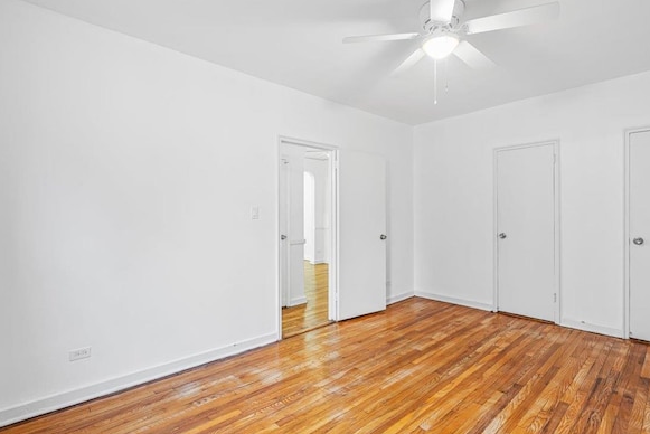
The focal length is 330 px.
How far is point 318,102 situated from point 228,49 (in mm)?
1268

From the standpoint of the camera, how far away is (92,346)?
92.0 inches

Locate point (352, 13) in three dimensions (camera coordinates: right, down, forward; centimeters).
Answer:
(19, -134, 214)

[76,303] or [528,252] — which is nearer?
[76,303]

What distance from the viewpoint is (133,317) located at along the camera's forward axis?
2.50 metres

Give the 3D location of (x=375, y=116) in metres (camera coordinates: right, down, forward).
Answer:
(0.69, -1.37, 4.45)

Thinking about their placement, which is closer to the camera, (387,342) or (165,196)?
(165,196)

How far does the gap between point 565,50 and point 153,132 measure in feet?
11.1

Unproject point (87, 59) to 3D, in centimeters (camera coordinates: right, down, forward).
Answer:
(-164, -109, 230)

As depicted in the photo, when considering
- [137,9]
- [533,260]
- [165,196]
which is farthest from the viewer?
[533,260]

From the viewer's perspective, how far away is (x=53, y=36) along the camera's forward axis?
7.14ft

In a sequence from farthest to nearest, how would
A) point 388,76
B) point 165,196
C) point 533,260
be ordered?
point 533,260 > point 388,76 > point 165,196

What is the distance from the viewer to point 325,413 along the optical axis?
213 centimetres

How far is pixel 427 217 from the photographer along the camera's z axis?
4865 mm

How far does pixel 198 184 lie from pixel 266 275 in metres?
1.10

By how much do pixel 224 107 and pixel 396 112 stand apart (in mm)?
2337

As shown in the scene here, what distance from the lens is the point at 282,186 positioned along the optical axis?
4532mm

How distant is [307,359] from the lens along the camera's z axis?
9.54 feet

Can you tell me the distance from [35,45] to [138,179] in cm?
100

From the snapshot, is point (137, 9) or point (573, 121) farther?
point (573, 121)

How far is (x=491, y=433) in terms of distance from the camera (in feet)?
6.26

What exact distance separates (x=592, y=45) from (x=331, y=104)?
8.02 feet

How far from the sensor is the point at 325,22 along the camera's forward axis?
2257 millimetres
